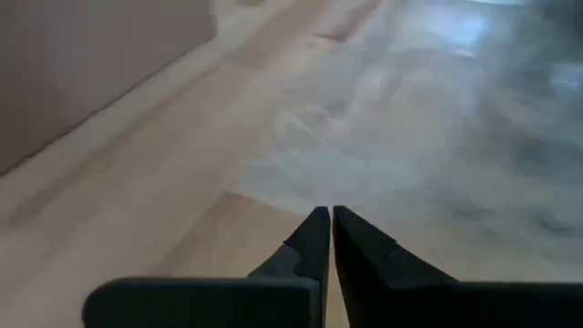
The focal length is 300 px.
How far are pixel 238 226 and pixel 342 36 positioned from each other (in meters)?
0.232

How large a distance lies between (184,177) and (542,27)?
38.7 cm

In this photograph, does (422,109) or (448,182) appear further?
(422,109)

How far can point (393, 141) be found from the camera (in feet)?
0.712

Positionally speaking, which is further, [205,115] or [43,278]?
[205,115]

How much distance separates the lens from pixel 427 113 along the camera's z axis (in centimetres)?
23.4

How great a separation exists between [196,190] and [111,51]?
14.1 centimetres

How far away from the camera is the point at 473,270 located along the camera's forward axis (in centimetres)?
15.9

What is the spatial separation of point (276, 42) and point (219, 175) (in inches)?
6.79

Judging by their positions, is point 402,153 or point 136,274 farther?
point 402,153

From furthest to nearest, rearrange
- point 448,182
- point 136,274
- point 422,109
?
point 422,109, point 448,182, point 136,274

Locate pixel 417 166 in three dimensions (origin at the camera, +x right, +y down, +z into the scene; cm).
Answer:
(8.5, -0.1, 20.3)

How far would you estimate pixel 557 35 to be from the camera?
0.298 m

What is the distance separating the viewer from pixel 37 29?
18.9 centimetres

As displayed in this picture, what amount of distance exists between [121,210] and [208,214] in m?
0.058

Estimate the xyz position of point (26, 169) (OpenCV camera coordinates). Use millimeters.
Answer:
(-195, 2, 213)

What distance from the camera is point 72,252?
173mm

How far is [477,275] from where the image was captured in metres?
0.157

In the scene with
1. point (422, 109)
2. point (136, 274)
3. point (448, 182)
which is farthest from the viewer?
point (422, 109)

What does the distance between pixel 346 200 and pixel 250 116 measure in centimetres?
10.6

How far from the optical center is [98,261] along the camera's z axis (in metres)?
0.169

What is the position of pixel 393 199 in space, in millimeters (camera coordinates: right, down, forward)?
(63, 20, 188)

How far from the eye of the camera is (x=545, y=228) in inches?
6.79
